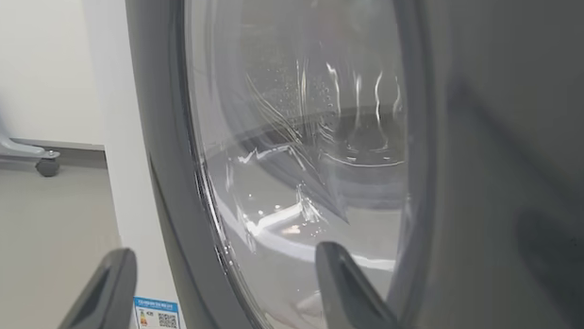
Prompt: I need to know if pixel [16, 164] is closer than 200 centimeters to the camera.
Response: Yes

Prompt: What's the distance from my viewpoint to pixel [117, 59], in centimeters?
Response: That's 45.5 centimeters.

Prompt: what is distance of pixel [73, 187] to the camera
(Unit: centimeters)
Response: 110.9 centimeters or so.

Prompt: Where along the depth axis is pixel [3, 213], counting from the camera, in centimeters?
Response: 98.9 centimeters or so.

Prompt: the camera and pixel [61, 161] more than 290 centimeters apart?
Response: No

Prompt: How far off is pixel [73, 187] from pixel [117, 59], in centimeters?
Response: Roughly 77.1 centimeters in a straight line.

